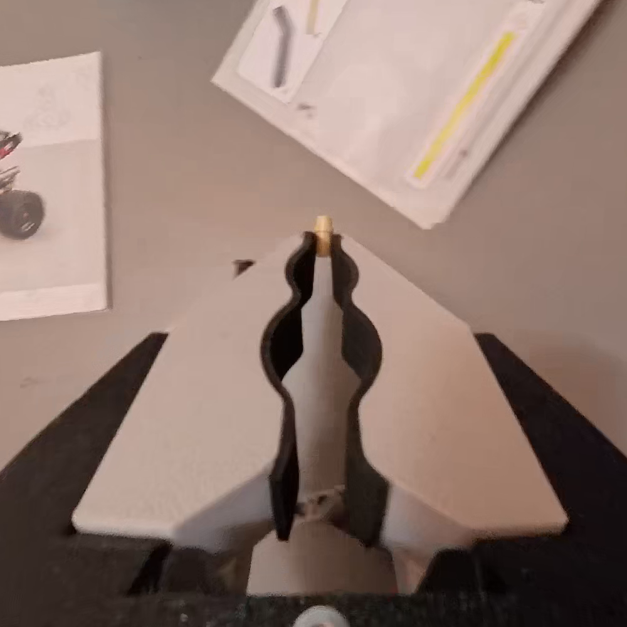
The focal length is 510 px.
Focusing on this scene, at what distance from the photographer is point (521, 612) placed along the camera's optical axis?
5.3 centimetres

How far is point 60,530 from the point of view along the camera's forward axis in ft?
0.21

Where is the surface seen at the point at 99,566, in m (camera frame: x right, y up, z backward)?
(-0.025, -0.030, -0.062)

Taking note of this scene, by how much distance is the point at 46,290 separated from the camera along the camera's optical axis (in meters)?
0.19

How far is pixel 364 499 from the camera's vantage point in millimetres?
77

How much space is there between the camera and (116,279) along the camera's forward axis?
0.19 metres

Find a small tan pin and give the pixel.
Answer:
(322, 233)

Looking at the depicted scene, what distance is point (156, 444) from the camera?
7.6cm

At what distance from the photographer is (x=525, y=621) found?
0.172ft

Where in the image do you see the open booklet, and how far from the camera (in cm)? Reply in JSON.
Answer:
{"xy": [441, 17], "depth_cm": 16.7}

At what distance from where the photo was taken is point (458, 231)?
0.18 meters
